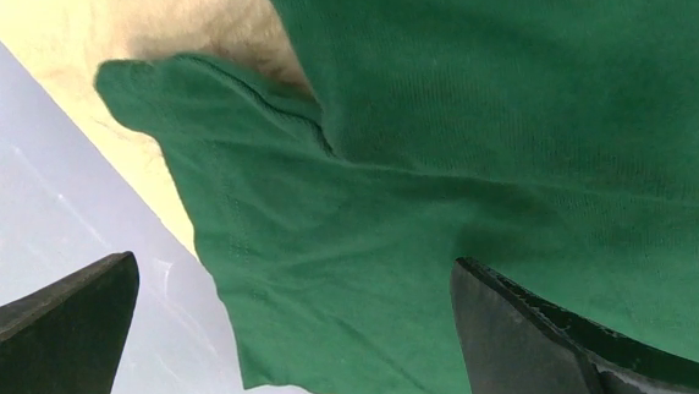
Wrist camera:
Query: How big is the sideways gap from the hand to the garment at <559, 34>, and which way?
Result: The lateral shift required before the jaws line up with the garment at <559, 34> is 5.2 centimetres to the right.
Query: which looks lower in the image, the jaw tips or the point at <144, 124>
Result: The jaw tips are lower in the image.
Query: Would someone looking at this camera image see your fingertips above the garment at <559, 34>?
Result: No.
